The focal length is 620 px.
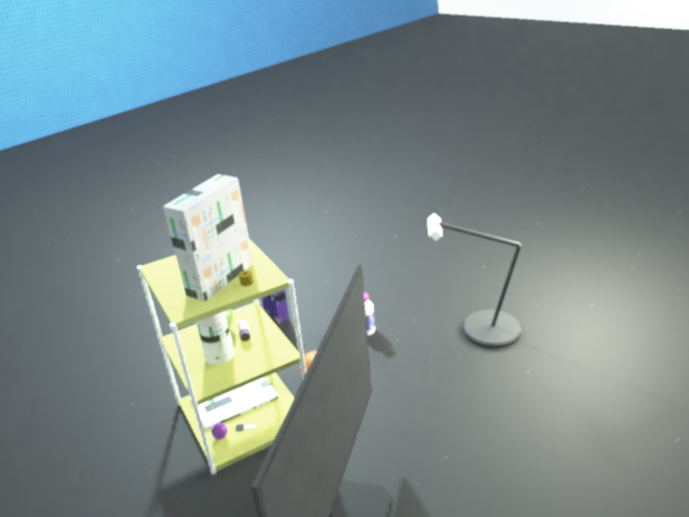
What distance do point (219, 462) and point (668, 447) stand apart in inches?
39.48

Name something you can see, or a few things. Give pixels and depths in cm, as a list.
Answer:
- bottle (216, 338): 136.7 cm
- book (237, 402): 156.8 cm
- box (209, 236): 122.8 cm

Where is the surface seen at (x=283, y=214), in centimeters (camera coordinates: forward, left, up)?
(252.2, 25.0, 17.7)

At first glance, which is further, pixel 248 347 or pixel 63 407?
pixel 63 407

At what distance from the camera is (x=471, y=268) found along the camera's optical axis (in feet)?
6.765

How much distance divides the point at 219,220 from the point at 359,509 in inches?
26.03

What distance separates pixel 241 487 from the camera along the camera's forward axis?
1.372m

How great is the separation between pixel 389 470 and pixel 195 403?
45.0 centimetres

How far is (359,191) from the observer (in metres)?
2.656

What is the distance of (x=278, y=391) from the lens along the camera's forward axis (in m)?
1.607

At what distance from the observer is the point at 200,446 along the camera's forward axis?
148.6 centimetres

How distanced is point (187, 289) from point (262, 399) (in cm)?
43.6

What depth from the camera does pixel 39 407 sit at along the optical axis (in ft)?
5.414

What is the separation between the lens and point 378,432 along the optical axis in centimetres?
147.7

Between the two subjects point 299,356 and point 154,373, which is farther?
point 154,373

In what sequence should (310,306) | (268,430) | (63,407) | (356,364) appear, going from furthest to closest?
(310,306), (63,407), (268,430), (356,364)

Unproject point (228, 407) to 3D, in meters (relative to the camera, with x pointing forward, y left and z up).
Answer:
(1.557, 0.291, -0.373)

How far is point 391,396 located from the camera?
5.173ft
